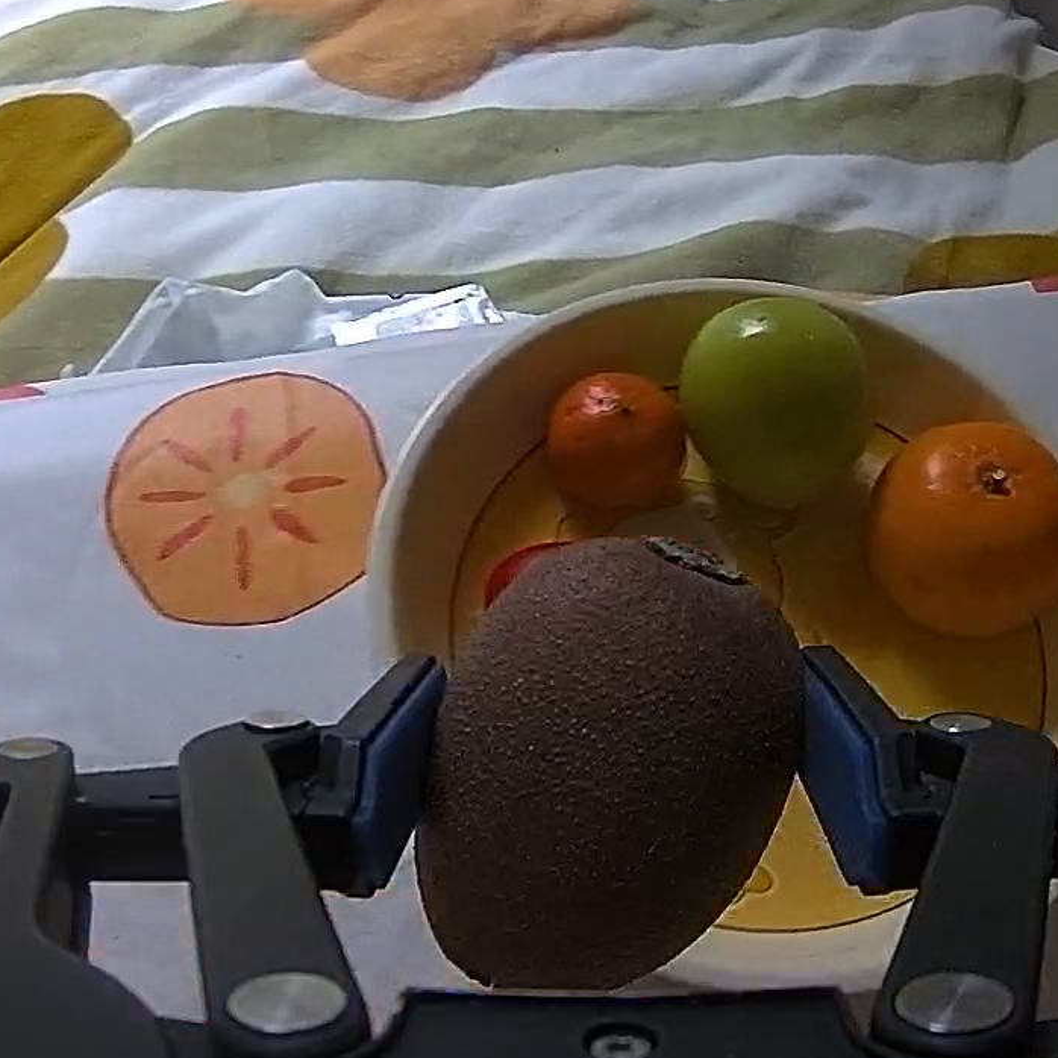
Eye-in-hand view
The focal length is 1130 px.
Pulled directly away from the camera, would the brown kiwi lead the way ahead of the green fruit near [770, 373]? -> no
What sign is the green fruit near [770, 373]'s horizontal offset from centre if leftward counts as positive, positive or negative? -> negative
